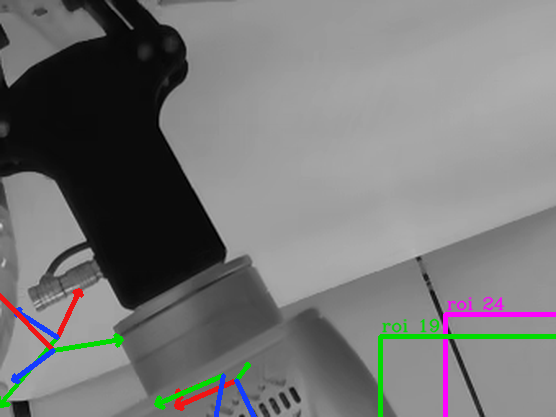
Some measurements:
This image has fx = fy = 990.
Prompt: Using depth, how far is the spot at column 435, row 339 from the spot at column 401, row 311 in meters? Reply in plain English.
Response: About 0.039 m apart.

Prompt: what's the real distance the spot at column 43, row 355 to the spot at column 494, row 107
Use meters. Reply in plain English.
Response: 0.443 m or so.

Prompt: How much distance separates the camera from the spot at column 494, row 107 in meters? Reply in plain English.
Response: Around 0.677 m.

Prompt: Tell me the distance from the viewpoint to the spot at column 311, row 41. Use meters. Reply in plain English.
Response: Roughly 0.539 m.

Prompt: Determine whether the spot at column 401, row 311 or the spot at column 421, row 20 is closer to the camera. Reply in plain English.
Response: That's the spot at column 421, row 20.

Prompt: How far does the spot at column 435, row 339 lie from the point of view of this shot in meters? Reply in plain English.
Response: It's about 0.911 m away.

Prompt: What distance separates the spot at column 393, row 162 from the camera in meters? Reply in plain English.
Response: The spot at column 393, row 162 sits about 0.710 m away.

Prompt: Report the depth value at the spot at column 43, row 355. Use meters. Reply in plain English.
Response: About 0.863 m.

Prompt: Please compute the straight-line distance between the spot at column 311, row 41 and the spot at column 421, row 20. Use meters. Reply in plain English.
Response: Around 0.063 m.

